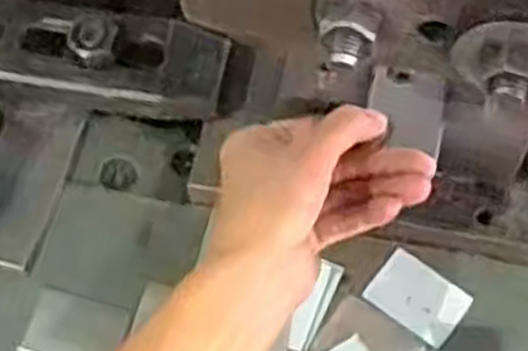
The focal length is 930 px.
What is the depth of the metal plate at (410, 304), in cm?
48.0
